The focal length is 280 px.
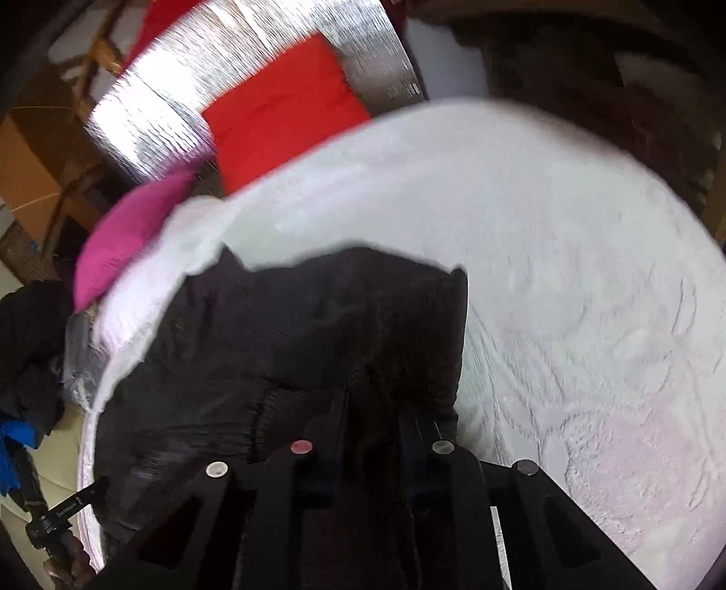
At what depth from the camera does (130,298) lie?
1.479 ft

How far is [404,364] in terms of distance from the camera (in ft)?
0.416

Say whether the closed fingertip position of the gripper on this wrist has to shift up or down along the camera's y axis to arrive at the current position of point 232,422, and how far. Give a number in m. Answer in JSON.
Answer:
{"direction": "down", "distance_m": 0.029}

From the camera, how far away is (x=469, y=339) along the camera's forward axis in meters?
0.159

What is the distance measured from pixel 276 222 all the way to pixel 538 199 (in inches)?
11.91

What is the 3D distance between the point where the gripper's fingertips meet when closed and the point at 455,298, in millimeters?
64

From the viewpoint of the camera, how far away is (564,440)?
0.106 meters

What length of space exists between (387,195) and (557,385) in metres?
0.229

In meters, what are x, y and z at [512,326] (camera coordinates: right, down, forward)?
(0.086, 0.005, 0.150)

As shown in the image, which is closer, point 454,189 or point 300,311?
point 300,311

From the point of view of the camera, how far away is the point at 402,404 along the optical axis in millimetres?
121

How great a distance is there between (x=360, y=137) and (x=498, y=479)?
1.640 feet

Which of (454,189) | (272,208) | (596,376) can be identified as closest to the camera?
(596,376)

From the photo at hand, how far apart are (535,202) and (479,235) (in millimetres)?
65

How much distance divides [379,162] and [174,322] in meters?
0.319

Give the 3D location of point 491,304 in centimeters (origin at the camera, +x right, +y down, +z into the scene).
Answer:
(7.8, -0.9, 16.3)

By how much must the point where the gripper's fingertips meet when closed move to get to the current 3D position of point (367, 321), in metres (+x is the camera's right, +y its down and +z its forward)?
(-0.001, -0.035, 0.012)

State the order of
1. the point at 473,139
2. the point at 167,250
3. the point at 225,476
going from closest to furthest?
the point at 225,476
the point at 473,139
the point at 167,250

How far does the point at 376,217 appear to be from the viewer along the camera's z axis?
0.251 m

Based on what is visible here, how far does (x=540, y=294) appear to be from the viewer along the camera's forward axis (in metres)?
0.151

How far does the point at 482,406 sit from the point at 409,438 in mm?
71

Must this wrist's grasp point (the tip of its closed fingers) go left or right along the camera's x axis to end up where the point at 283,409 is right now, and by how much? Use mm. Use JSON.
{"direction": "left", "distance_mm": 47}

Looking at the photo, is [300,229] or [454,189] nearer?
[454,189]

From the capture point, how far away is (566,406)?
0.114m

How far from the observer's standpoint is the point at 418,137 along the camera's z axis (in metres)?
0.323

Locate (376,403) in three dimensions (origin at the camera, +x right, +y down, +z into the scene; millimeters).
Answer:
(4, 37, 119)
